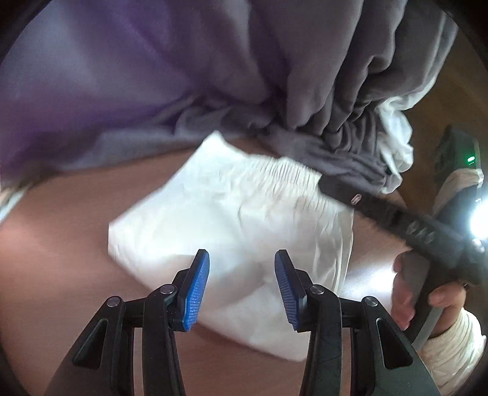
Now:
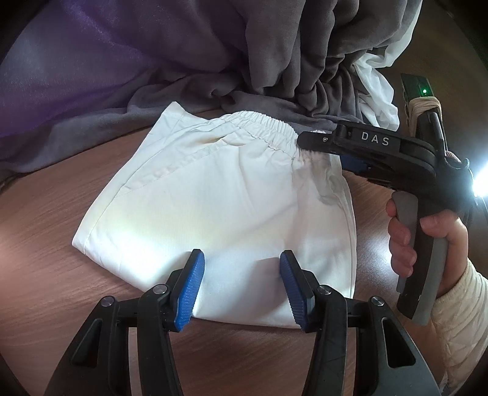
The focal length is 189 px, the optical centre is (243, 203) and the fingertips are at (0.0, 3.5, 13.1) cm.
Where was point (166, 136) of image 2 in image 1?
[203, 167]
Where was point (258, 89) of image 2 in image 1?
[292, 126]
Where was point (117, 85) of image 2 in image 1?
[164, 104]
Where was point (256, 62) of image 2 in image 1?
[294, 106]
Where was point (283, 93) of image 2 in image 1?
[313, 131]
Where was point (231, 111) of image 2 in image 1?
[265, 143]
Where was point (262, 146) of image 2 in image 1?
[286, 188]
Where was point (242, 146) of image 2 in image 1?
[269, 186]
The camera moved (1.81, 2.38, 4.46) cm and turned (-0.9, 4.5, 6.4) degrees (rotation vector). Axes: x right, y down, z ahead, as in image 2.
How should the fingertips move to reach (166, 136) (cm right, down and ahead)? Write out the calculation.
Match in image 1: (203, 167)
Lens distortion: too large to triangulate
Depth: about 16.8 cm
Right of the camera: about -7.6 cm
Down from the camera: about -6.7 cm
From the fingertips = (right, down, depth) - fingertips = (-7.6, -6.7, 16.8) - (0.0, 3.5, 13.1) = (-7.6, -10.2, 3.7) cm
Between the fingers? no
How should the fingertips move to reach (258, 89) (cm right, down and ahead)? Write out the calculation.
Match in image 1: (292, 126)
Lens distortion: too large to triangulate
Depth: about 20.9 cm
Right of the camera: about 1.9 cm
Down from the camera: about -14.7 cm
From the fingertips = (right, down, depth) - fingertips = (1.9, -14.7, 20.9) - (0.0, 3.5, 13.1) = (1.9, -18.2, 7.8) cm
Between the fingers? no
